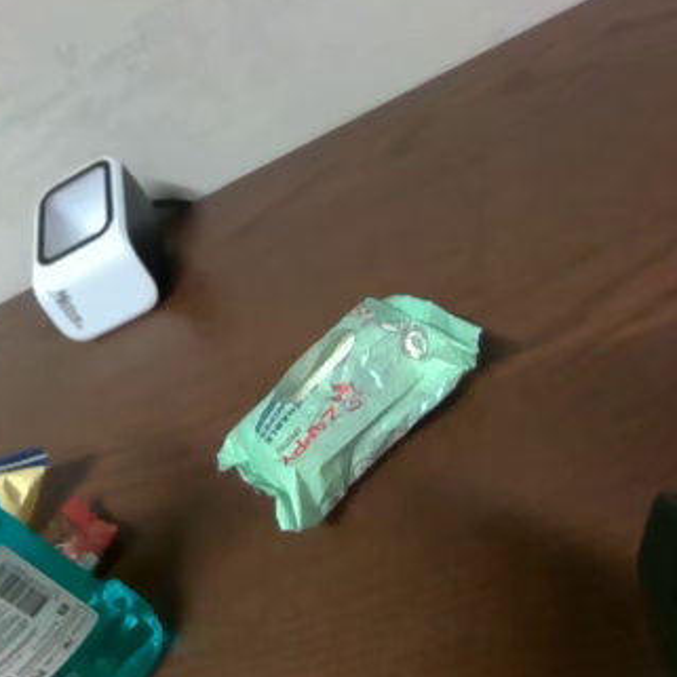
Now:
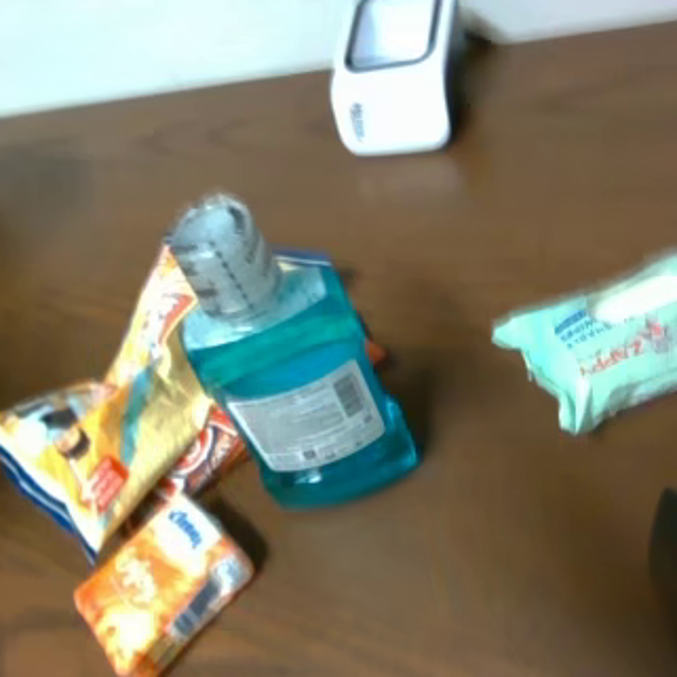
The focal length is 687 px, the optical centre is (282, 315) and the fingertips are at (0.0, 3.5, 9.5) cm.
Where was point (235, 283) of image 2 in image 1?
out of view
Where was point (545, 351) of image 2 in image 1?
[252, 455]
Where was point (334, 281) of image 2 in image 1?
out of view
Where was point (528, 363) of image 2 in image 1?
[245, 476]
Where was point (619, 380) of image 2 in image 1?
[324, 455]
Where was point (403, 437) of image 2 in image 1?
[135, 614]
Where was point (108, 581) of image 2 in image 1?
out of view
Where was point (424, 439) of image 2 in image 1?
[174, 608]
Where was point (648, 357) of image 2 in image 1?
[345, 419]
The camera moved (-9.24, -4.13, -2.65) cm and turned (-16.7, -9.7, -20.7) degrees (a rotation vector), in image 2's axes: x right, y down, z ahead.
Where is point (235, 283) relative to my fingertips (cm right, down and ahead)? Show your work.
Same point in image 1: out of view, so can't triangulate
Estimated depth ≈ 23.8 cm
Right of the camera = (x - centre x) · depth / focal length = (235 - 282) · 23.8 / 687 = -1.6 cm
Down from the camera = (y - centre y) · depth / focal length = (283 - 315) · 23.8 / 687 = -1.1 cm
From the fingertips = (right, down, depth) - fingertips = (-1.6, -1.1, 23.8) - (0.0, 3.5, 9.5) = (-1.6, -4.6, 14.3) cm
Between the fingers? no
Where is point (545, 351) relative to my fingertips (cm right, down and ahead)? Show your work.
Same point in image 1: (252, 455)
Lens distortion: small
Without the rotation = (252, 455) rotated by (16.7, 9.7, 20.7) degrees = (355, 258)
Parallax in x = 355 - 545 = -190 px
Pixels from centre = 355 - 282 = 73 px
Depth = (focal length · move right - pixels from centre · move ahead) / parallax = (687 · (-9.24) - 73 · (-2.65)) / (-190) = (-6347.88 - (-193.45)) / (-190) = -6154.43 / (-190) = 32.4 cm
Right of the camera = (x - centre x) · depth / focal length = (545 - 282) · 32.4 / 687 = 12.4 cm
Down from the camera = (y - centre y) · depth / focal length = (351 - 315) · 32.4 / 687 = 1.7 cm
From the fingertips = (right, down, depth) - fingertips = (12.4, 1.7, 32.4) - (0.0, 3.5, 9.5) = (12.4, -1.8, 22.9) cm
Between the fingers? no
